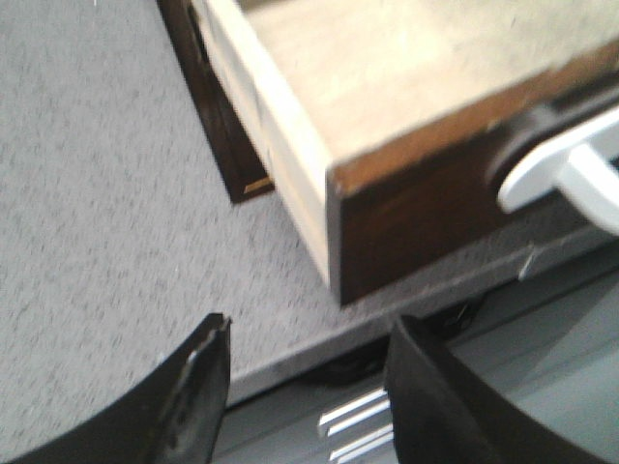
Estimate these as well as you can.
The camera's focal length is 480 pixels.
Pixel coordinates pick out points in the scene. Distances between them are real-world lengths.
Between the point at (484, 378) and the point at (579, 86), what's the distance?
0.265 m
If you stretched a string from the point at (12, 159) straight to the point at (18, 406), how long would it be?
0.212 m
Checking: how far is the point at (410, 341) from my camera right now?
0.098 m
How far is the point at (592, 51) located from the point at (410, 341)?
0.077 m
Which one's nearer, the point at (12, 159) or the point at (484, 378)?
the point at (484, 378)
